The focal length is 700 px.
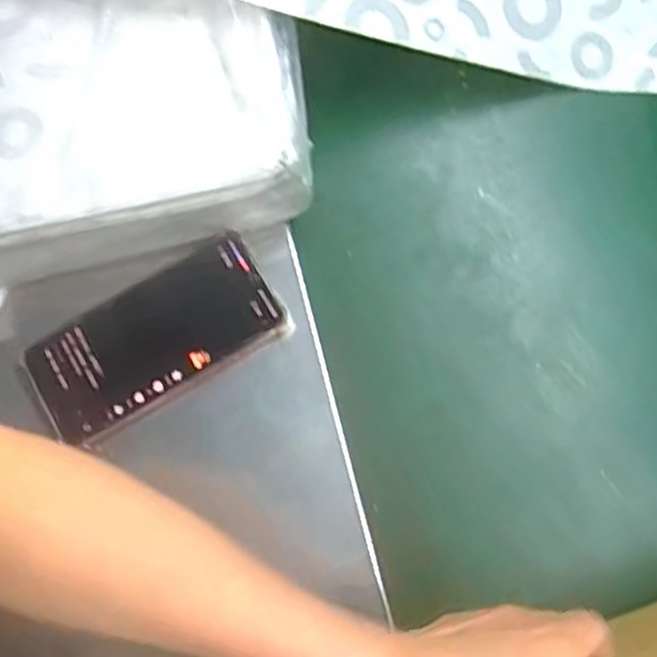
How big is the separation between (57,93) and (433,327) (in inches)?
11.39

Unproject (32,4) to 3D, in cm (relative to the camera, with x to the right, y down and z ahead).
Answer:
(-18.9, -20.7, 44.8)

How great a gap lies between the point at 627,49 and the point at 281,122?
290 mm

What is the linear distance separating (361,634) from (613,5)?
0.487 m

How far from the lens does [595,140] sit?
0.522m

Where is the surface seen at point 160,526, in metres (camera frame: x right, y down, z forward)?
(-0.068, 0.080, 0.286)

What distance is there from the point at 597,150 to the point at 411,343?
0.204 m

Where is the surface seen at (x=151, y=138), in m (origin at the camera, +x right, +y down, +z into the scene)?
(-0.108, -0.116, 0.429)

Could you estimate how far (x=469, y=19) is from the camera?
1.641 ft

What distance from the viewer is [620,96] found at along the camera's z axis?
1.741 ft

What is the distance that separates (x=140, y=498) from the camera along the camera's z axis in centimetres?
29.2

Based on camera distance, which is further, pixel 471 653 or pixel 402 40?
pixel 402 40

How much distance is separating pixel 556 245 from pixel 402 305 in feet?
0.398

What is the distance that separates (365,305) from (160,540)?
0.254 m

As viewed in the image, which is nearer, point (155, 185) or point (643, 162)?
point (155, 185)

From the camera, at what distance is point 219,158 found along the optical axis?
0.425 m

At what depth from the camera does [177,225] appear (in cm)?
45.2

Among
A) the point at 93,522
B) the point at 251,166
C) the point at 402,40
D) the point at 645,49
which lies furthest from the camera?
the point at 645,49

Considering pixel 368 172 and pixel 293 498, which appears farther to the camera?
pixel 368 172

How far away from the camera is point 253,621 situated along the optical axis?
27.4cm

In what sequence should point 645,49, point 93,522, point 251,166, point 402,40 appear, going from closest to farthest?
point 93,522, point 251,166, point 402,40, point 645,49

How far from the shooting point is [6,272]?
0.456m

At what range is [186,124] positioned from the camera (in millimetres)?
430
